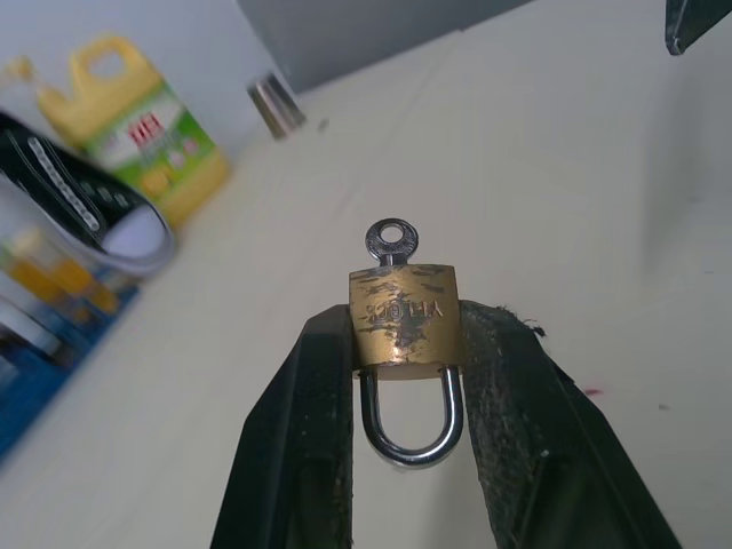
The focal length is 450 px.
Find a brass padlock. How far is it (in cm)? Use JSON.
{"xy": [405, 318], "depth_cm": 8.8}
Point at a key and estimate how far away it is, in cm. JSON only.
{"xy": [391, 241], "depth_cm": 10.2}
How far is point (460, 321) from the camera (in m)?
0.09
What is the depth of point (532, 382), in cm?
6.6
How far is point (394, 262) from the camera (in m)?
0.10
